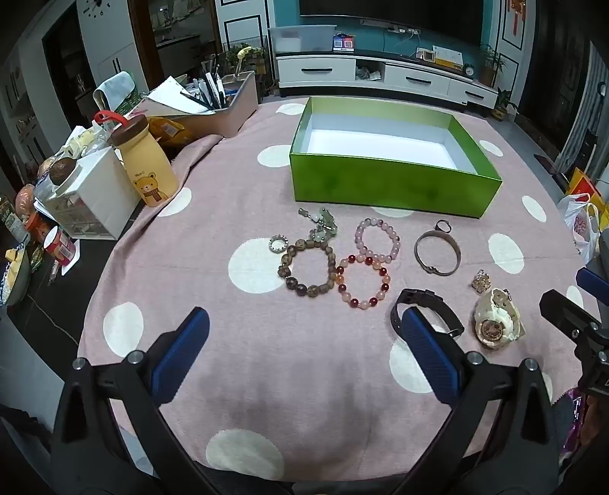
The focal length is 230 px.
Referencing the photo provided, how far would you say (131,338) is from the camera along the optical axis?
0.636 ft

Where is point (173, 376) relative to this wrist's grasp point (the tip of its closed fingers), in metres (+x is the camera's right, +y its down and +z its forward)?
(-0.049, 0.016, -0.064)

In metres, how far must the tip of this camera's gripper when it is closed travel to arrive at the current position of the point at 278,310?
0.096

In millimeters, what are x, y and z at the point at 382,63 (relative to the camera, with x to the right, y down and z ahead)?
(613, -1393, 1366)

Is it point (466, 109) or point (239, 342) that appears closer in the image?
point (239, 342)

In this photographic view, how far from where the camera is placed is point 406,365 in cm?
17.6

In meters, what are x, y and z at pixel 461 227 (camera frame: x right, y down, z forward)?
(0.211, -0.019, 0.264)

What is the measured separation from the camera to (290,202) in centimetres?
30.2

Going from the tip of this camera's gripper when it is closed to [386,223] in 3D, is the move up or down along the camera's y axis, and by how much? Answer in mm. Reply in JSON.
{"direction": "up", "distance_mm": 56}

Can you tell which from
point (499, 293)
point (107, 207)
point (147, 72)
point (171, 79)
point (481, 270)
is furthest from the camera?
point (147, 72)

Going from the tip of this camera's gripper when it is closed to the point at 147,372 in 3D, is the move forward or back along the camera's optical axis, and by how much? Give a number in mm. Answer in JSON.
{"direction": "back", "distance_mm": 74}

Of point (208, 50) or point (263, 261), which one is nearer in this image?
point (263, 261)

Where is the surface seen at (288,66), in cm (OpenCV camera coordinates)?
(-12.0, -132.7, 141.4)

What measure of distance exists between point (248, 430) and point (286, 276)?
15.8 cm

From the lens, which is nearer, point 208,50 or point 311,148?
point 311,148

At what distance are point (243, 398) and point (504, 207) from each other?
451mm

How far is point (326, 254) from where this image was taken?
253mm

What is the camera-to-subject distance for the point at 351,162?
0.241 meters

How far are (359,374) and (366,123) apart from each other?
0.401 metres

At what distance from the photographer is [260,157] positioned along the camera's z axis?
0.372 metres

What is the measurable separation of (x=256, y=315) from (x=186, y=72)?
12.112ft

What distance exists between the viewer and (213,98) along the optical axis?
39.2 centimetres

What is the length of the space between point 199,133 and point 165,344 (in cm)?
45.4

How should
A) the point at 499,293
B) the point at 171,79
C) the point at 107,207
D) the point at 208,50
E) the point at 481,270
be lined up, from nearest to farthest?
the point at 499,293, the point at 481,270, the point at 107,207, the point at 171,79, the point at 208,50

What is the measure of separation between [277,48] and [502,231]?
1840 mm

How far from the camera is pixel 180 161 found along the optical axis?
0.364 metres

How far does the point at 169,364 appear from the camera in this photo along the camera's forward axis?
2.57 inches
